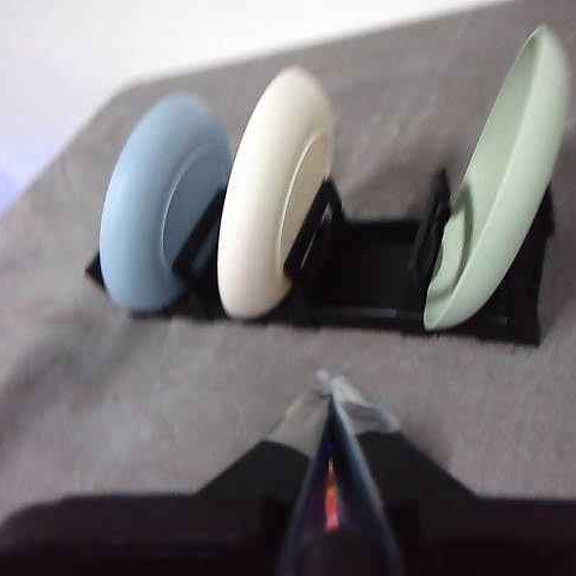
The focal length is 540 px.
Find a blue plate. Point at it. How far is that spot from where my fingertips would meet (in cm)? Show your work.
Where the fingertips would meet: at (331, 390), depth ≈ 13.4 cm
Blue plate: at (172, 168), depth ≈ 40.9 cm
Ahead = object depth − fingertip depth = 40.9 − 13.4 = 27.5 cm
Right of the fingertips ≈ -12.1 cm
Down from the fingertips ≈ -11.5 cm
Total distance = √(ahead² + right² + down²) = √(27.5² + (-12.1)² + (-11.5)²) = 32.2 cm
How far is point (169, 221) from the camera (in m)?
0.428
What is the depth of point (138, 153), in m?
0.384
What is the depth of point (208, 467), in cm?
41.2
